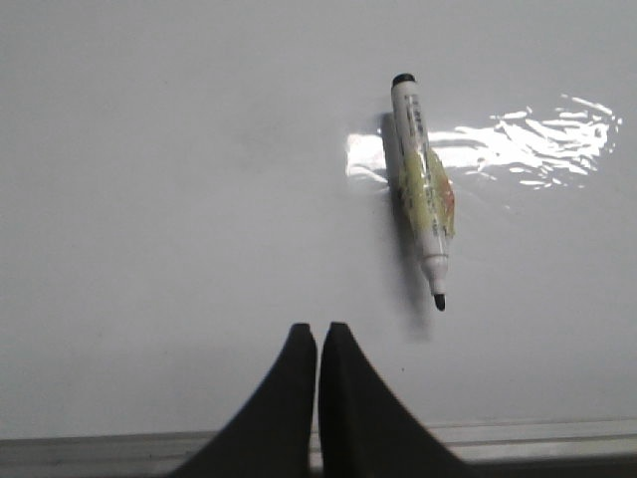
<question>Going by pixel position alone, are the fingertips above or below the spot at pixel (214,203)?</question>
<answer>Below</answer>
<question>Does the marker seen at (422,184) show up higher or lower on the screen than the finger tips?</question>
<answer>Higher</answer>
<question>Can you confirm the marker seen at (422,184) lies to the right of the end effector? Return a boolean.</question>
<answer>True</answer>
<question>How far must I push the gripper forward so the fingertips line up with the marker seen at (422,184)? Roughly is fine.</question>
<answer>14 cm</answer>
